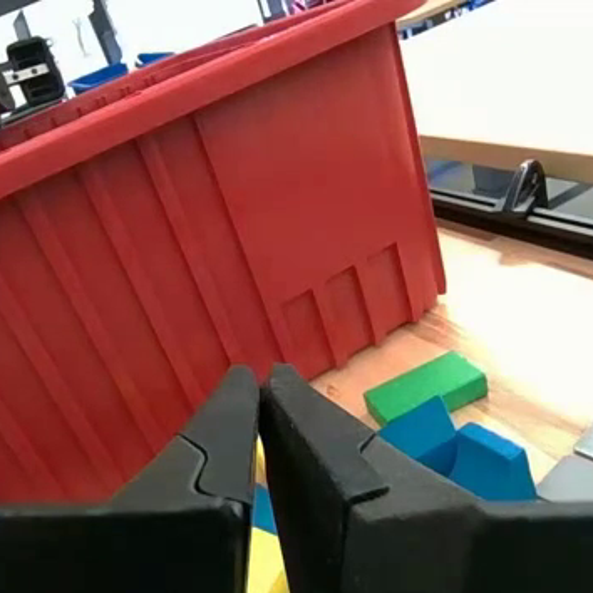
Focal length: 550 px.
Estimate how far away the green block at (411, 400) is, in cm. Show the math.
Physical size ≈ 6.4 cm
Opposite edges: (375, 418), (477, 368)
Size in the image = √((477 − 375)² + (418 − 368)²) = 114 px
Depth = focal length × physical size ÷ size in the image = 550 × 6.4 ÷ 114 = 30.9 cm
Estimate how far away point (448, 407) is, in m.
0.299
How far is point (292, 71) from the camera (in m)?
0.273
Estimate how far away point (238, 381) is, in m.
0.097
